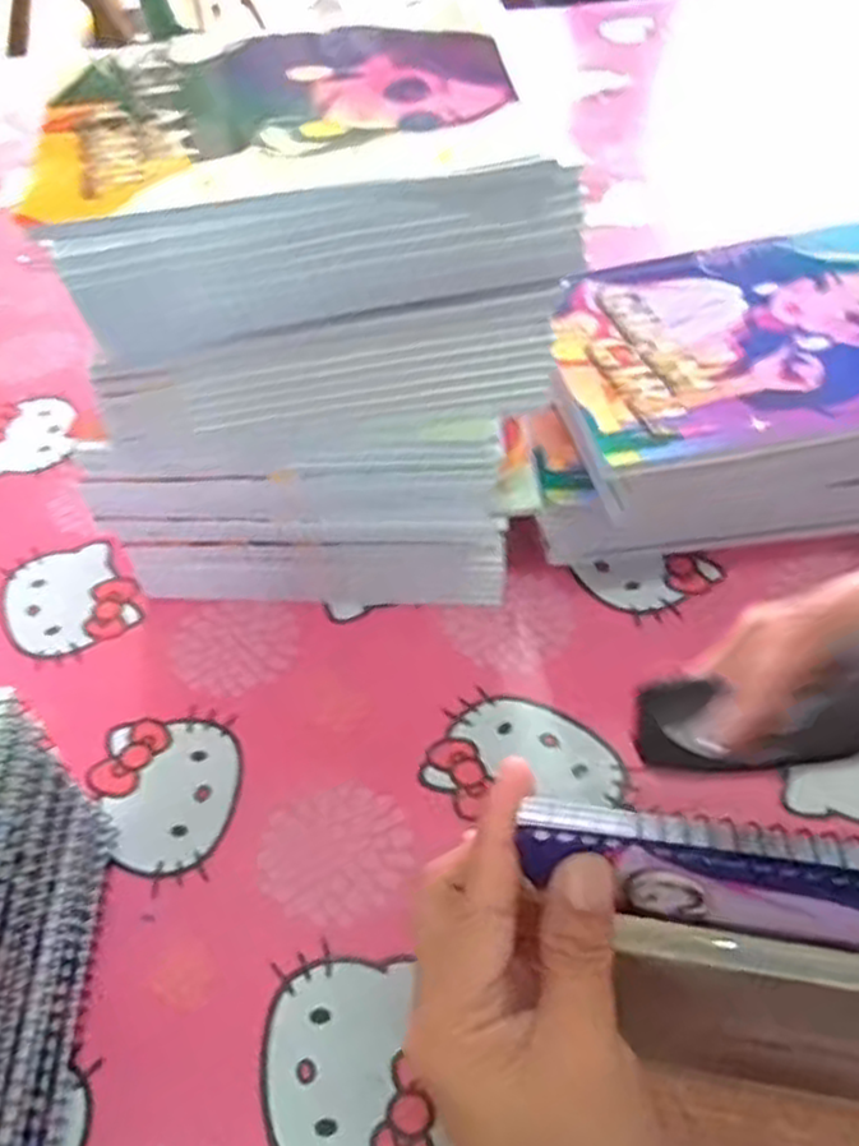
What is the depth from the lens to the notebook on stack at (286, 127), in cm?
36.9
